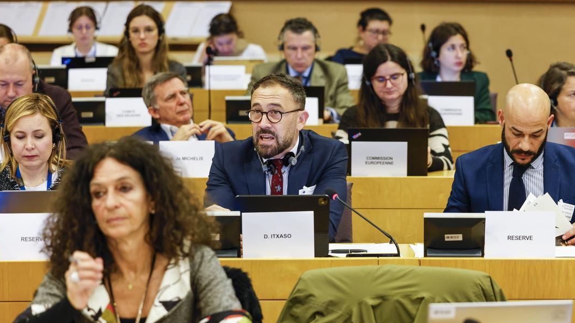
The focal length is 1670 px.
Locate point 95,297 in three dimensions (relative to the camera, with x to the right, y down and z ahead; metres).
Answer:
(-0.50, 0.36, 4.36)

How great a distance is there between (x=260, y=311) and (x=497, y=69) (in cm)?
1247

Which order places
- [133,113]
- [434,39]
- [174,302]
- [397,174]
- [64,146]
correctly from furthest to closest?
[434,39]
[133,113]
[397,174]
[64,146]
[174,302]

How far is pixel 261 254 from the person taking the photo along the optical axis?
5.81 m

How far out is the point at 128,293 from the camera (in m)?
4.43

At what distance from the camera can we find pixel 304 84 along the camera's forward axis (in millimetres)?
12528

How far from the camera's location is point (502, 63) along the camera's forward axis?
16771 millimetres

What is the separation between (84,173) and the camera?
4.37 m

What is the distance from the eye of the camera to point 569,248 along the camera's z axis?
610 cm

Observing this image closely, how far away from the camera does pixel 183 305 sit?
4.39 metres

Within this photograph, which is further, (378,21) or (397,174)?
(378,21)

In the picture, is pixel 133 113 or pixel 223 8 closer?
pixel 133 113

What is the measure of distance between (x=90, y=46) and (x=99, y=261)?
10.8 meters

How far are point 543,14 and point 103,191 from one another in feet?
41.4

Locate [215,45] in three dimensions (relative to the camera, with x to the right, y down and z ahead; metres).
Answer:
(-0.63, -1.01, 14.54)

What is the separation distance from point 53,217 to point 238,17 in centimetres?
1269

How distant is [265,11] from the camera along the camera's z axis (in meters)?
17.0

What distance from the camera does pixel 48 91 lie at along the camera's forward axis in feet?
31.0

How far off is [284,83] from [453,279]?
8.58ft

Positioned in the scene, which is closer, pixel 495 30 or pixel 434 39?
pixel 434 39

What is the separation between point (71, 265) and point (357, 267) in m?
0.98

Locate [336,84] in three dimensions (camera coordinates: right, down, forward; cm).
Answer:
(36, -57, 1222)

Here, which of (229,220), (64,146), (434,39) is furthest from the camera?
(434,39)
